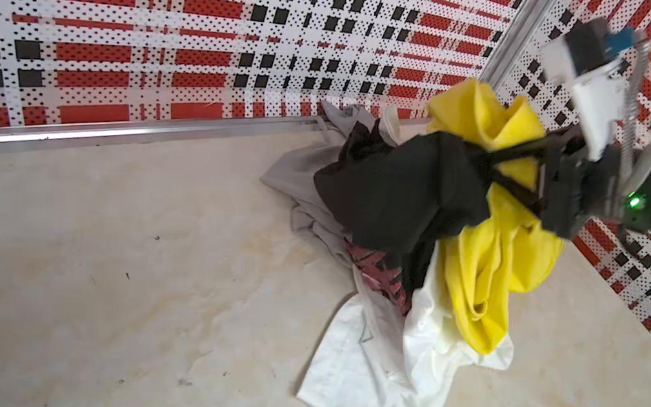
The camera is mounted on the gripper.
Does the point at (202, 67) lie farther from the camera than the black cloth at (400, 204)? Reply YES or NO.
YES
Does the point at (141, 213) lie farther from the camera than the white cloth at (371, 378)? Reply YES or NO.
YES
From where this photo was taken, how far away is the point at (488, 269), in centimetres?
The point at (488, 269) sits about 43.4 centimetres away.
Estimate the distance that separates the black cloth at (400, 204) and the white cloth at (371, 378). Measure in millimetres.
Looks like 168 millimetres.
